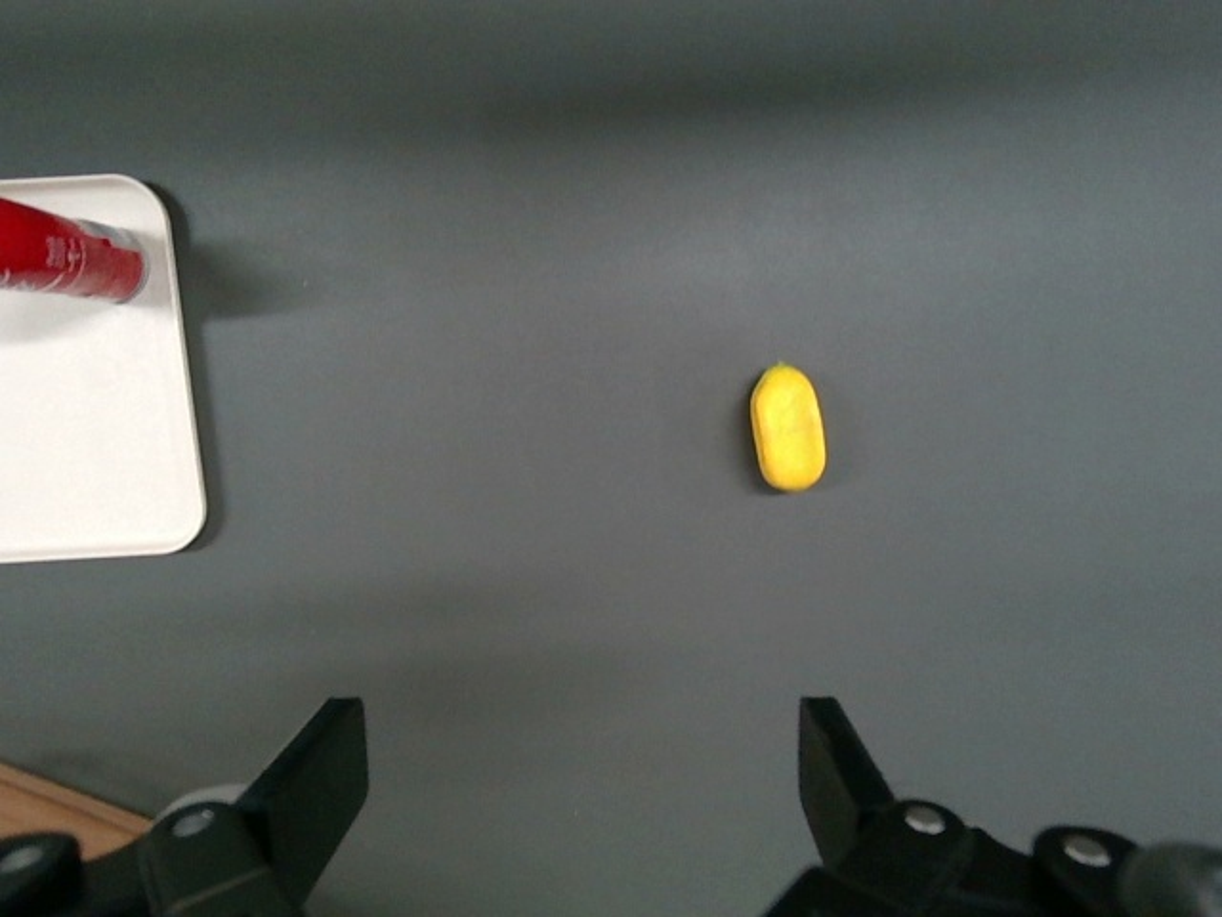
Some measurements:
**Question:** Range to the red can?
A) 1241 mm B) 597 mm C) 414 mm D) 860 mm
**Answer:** C

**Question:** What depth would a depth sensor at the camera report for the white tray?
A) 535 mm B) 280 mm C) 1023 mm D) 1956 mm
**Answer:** A

